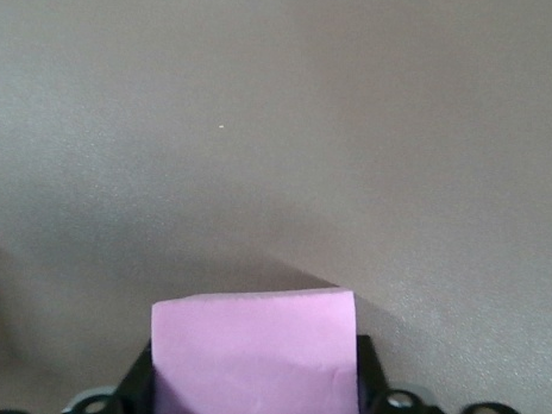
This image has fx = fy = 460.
**Question:** What's the range from the camera to the spot at (507, 372)?
**Answer:** about 17.5 centimeters

**Question:** Range to the spot at (534, 81)?
**Answer:** about 19.0 centimeters

**Question:** Depth of the spot at (239, 83) from the viewer?
**Answer:** about 20.5 centimeters

**Question:** In this picture, how far from the camera is the spot at (449, 267)?
**Answer:** about 18.3 centimeters

**Question:** Tell me how far into the scene the spot at (70, 274) sits, measured from the camera.
**Answer:** about 20.1 centimeters

